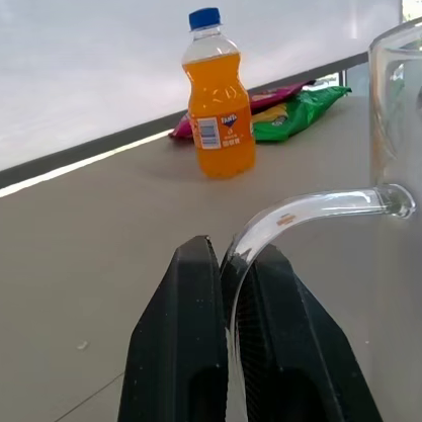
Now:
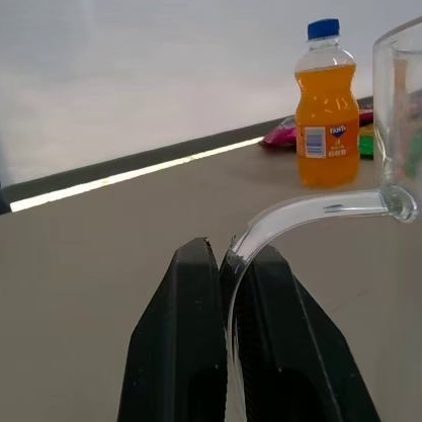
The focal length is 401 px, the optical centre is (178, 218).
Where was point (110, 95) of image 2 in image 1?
[9, 96]
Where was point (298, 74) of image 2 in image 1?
[185, 65]
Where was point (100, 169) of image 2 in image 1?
[7, 175]
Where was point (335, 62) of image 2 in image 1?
[220, 51]
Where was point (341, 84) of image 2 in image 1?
[228, 73]
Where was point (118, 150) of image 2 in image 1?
[25, 153]
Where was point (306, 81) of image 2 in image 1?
[194, 72]
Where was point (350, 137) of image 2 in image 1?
[242, 125]
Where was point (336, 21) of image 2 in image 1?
[216, 10]
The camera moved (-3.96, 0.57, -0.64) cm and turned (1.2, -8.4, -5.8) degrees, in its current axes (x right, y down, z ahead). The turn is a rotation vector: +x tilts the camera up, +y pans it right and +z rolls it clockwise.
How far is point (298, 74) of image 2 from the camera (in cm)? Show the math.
Match in image 1: (185, 65)
Lens distortion: small
Corrected for the turn = (185, 65) rotated by (-1.2, 8.4, 5.8) degrees = (259, 77)
Shift in x = 259 - 298 = -39 px
Pixels from centre = 259 - 178 = 81 px
Depth = (focal length * move right - pixels from centre * move ahead) / shift = (401 * (-3.96) - 81 * (-0.64)) / (-39) = (-1587.96 - (-51.84)) / (-39) = -1536.12 / (-39) = 39.4 cm
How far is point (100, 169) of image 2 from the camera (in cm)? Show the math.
Match in image 1: (7, 175)
Lens distortion: small
Corrected for the turn = (7, 175) rotated by (-1.2, 8.4, 5.8) degrees = (77, 172)
Shift in x = 77 - 100 = -23 px
Pixels from centre = 77 - 178 = -101 px
Depth = (focal length * move right - pixels from centre * move ahead) / shift = (401 * (-3.96) - (-101) * (-0.64)) / (-23) = (-1587.96 - 64.64) / (-23) = -1652.6 / (-23) = 71.9 cm
